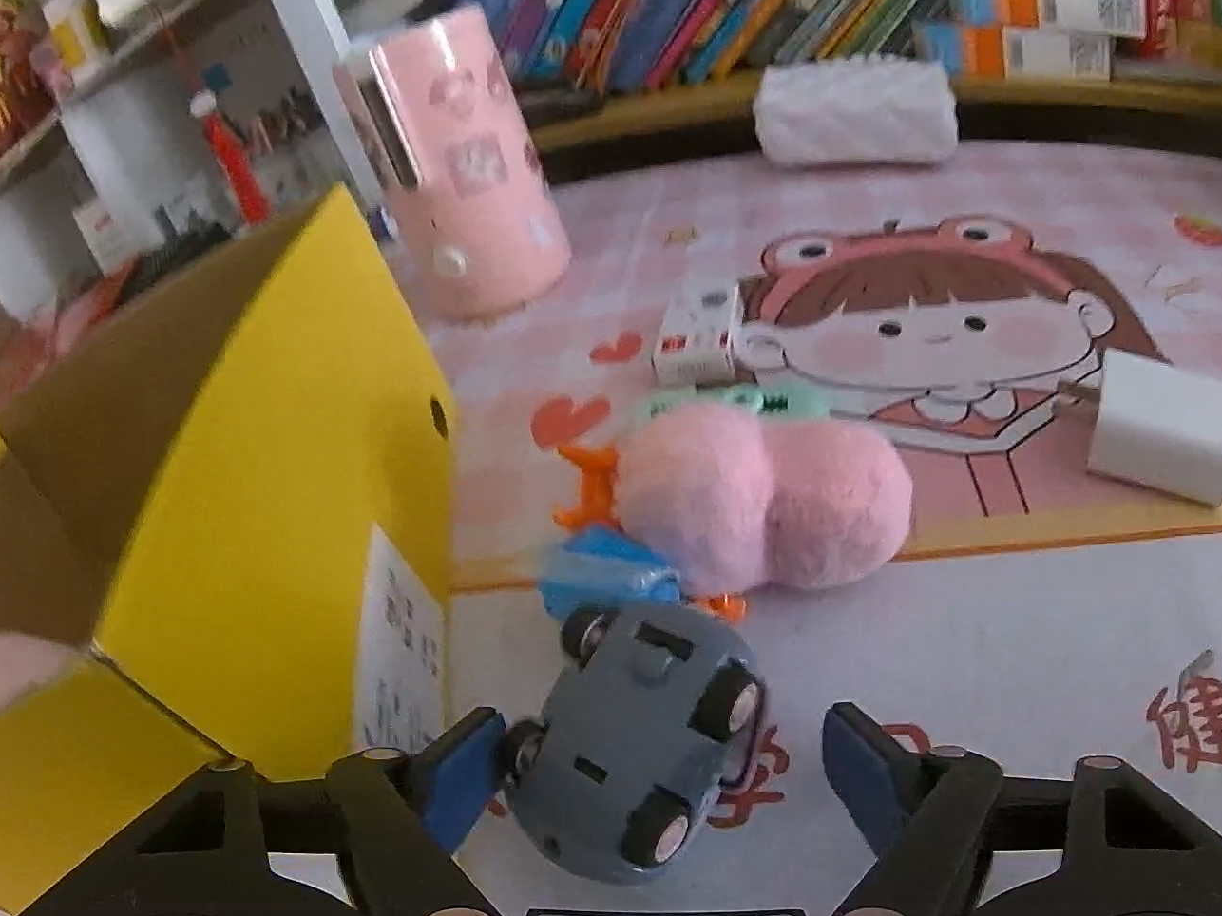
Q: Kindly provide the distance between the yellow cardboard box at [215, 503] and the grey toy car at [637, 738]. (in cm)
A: 9.6 centimetres
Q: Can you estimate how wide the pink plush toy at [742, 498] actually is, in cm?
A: 4.4 centimetres
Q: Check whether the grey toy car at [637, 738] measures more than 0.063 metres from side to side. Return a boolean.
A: False
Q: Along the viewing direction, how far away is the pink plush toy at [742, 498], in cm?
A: 16.8 centimetres
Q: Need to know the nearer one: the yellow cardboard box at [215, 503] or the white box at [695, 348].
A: The yellow cardboard box
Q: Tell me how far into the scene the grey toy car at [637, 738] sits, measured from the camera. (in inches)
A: 5.3 inches
